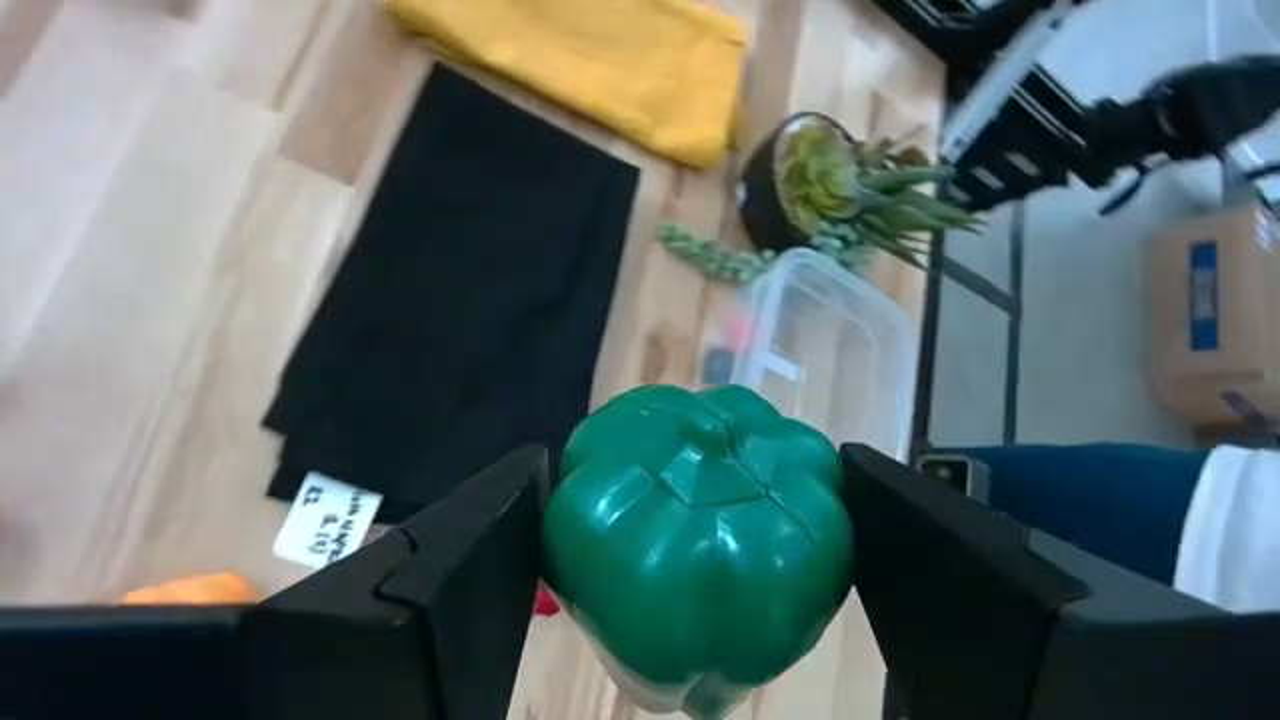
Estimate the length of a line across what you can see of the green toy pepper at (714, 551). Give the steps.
Physical span ≈ 4.5 cm
Endpoints: (606, 404), (796, 661)
Apparent span = sqrt((796 - 606)^2 + (661 - 404)^2) = 320 px
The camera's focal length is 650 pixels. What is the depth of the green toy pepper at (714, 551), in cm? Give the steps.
Distance = focal length * physical span / apparent span = 650 * 4.5 / 320 = 9.1 cm
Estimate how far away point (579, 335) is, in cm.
38.1
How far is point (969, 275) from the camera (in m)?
2.342
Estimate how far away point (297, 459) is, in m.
0.309
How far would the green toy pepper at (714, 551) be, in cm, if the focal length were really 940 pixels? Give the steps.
Distance = focal length * physical span / apparent span = 940 * 4.5 / 320 = 13.2 cm
